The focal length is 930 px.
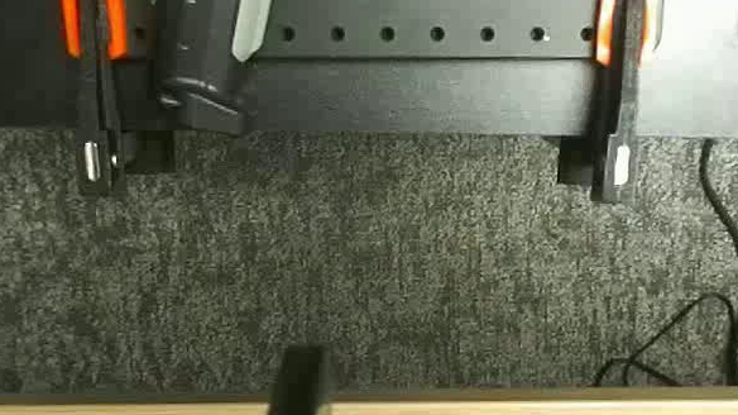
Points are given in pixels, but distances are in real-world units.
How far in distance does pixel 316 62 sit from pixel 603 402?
256mm

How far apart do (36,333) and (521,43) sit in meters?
1.040

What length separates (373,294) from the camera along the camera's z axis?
1304 millimetres

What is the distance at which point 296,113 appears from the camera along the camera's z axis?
517 mm

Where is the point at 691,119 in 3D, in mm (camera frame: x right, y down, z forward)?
(177, -48, 505)

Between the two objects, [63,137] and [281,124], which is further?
[63,137]

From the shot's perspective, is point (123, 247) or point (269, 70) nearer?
point (269, 70)

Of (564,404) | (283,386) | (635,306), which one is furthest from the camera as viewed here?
(635,306)

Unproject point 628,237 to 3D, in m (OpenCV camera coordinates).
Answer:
(0.361, 0.041, 1.271)

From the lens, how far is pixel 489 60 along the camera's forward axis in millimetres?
505

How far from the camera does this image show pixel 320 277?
130.6 cm

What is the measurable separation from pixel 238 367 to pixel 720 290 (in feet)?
2.277

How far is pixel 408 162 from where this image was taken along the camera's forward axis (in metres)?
1.275

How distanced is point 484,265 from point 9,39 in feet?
2.855

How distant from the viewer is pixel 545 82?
506mm

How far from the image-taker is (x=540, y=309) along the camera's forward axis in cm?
129.2

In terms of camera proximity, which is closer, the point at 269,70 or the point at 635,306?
the point at 269,70

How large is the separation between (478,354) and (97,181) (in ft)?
2.947

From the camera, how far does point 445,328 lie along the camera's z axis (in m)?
1.304

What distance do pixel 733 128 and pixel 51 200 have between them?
40.29 inches

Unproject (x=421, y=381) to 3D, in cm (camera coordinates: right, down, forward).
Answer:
(7.6, 25.1, 131.8)

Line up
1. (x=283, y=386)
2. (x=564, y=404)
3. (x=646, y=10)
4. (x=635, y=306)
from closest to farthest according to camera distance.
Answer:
(x=283, y=386), (x=646, y=10), (x=564, y=404), (x=635, y=306)

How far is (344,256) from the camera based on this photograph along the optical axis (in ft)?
4.261
